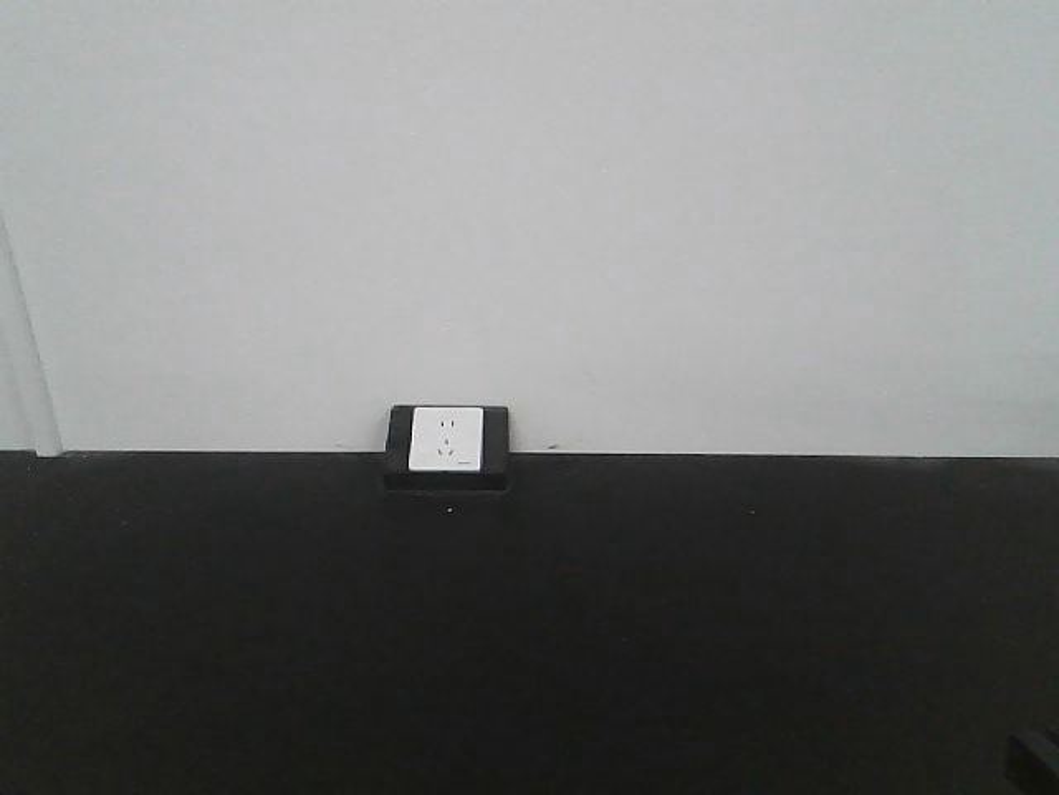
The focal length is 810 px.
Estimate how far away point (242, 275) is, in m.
0.95
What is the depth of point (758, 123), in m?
0.89
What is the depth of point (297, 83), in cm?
87.0
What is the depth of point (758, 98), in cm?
87.6
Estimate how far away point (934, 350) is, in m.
0.99
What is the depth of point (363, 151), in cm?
89.6
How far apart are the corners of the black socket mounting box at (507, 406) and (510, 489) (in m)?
0.11
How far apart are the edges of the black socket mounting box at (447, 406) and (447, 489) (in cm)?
10.5
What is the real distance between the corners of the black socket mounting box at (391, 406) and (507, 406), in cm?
14.5
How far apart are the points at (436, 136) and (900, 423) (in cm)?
67.6
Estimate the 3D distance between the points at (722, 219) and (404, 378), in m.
0.42
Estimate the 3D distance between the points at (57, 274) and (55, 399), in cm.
16.6
